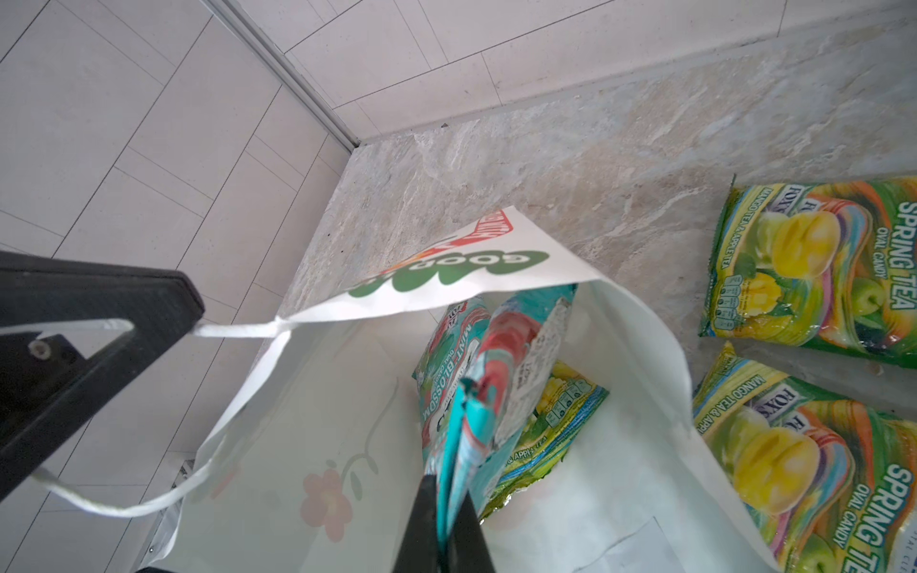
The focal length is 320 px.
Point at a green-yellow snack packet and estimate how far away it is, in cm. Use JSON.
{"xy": [813, 261], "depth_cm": 22.3}
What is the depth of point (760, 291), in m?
0.234
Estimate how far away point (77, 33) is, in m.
0.458
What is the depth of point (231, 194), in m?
0.625
